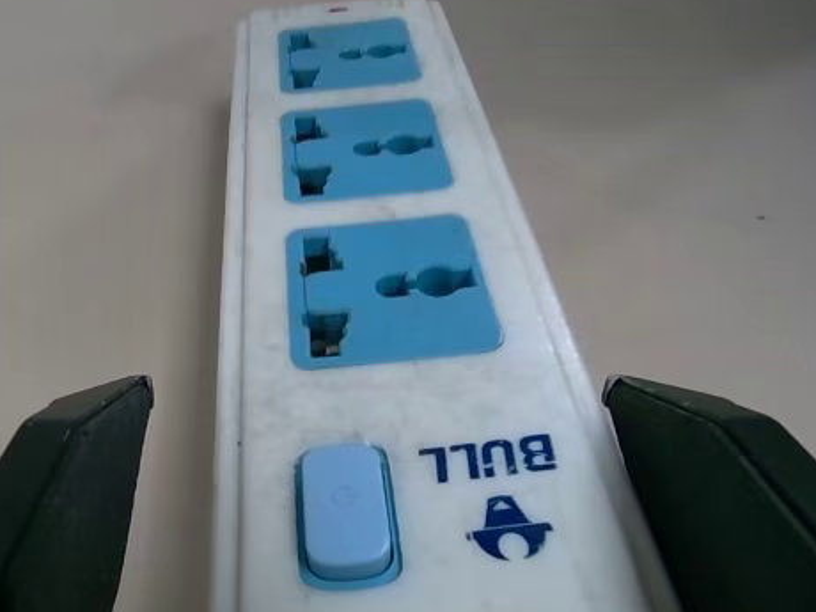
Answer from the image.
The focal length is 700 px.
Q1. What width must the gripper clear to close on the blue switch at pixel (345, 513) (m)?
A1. I'd say 0.013 m.

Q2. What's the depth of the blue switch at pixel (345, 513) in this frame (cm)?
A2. About 8.8 cm.

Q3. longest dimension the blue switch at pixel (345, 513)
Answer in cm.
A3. I'd say 1.9 cm.

